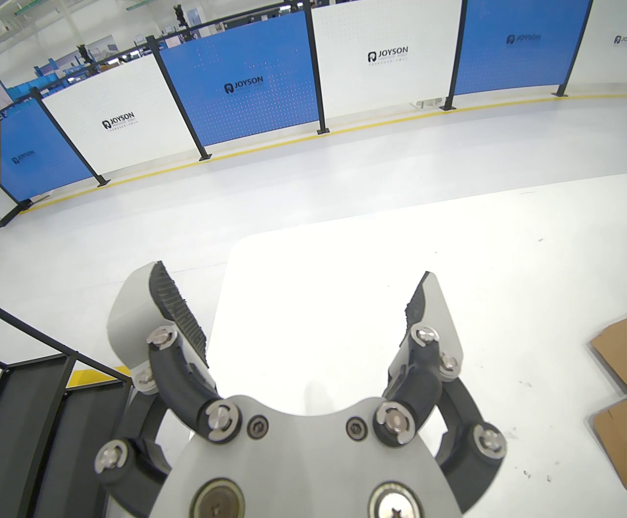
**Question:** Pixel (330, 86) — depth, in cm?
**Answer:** 229.2 centimetres

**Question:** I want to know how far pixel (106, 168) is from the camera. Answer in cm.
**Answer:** 250.3 centimetres

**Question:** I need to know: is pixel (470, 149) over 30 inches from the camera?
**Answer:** Yes

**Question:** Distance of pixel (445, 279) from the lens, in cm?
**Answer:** 35.3 centimetres

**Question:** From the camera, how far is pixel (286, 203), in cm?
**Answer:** 182.0 centimetres

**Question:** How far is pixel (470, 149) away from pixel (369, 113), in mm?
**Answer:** 1209 millimetres

